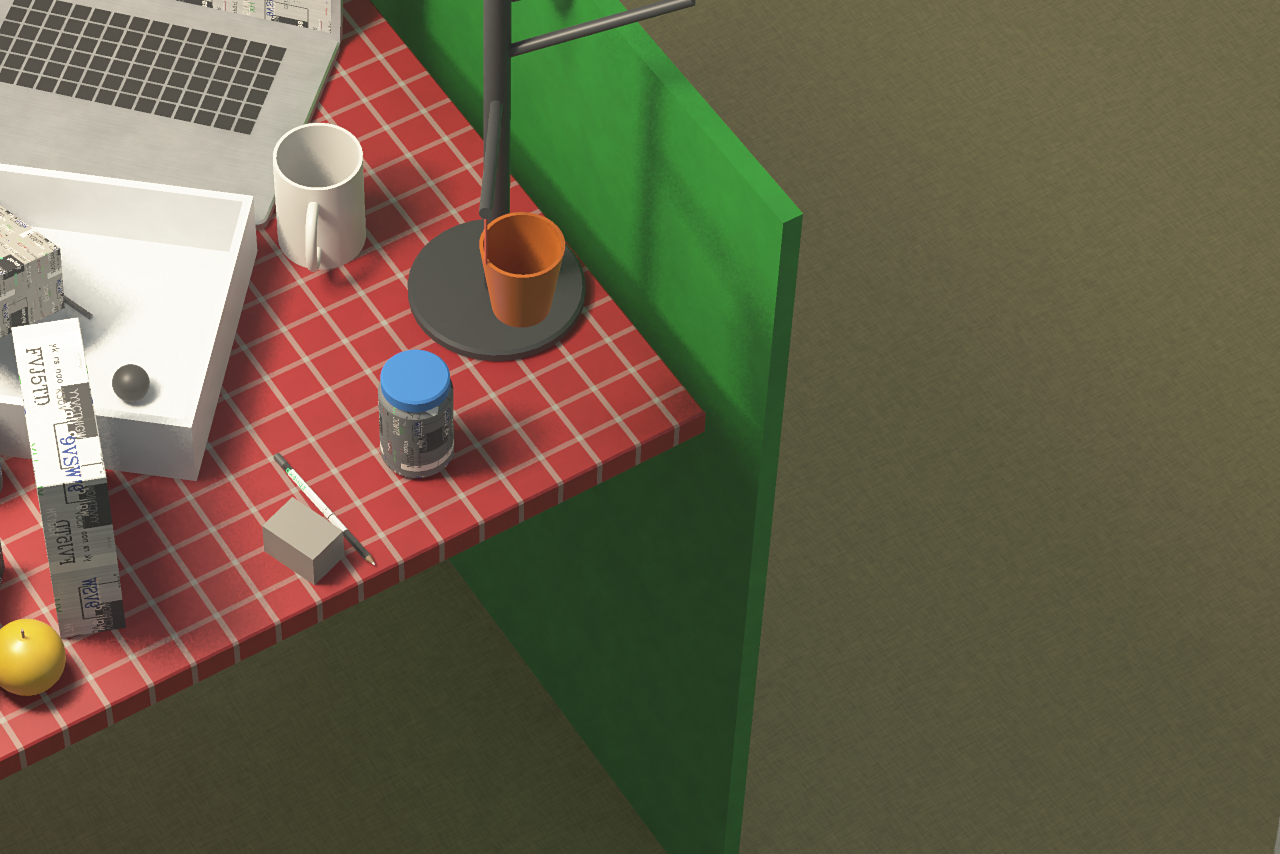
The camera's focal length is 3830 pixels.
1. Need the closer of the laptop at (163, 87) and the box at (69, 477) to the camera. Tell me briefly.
I'd say the box.
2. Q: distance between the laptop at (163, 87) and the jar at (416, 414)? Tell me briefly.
0.51 m
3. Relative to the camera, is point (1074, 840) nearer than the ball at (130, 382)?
no
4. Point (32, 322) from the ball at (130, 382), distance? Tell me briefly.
0.10 m
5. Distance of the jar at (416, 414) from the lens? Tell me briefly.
Maybe 3.21 m.
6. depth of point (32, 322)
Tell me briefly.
The camera is 3.27 m from point (32, 322).
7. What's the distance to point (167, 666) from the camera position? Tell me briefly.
Close to 3.15 m.
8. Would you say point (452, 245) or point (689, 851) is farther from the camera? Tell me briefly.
point (689, 851)
